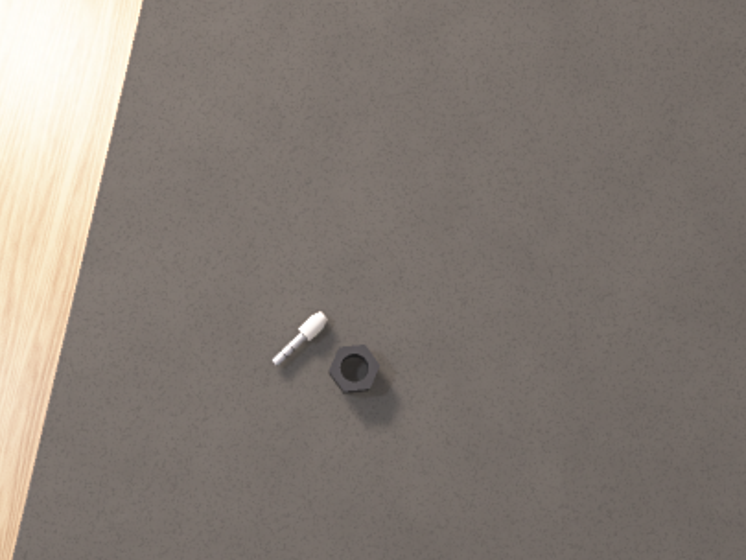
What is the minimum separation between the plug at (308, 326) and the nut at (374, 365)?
2 cm
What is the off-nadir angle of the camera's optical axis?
13 degrees
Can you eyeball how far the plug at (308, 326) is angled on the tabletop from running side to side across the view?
45 degrees
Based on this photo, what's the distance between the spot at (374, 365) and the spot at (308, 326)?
6 cm
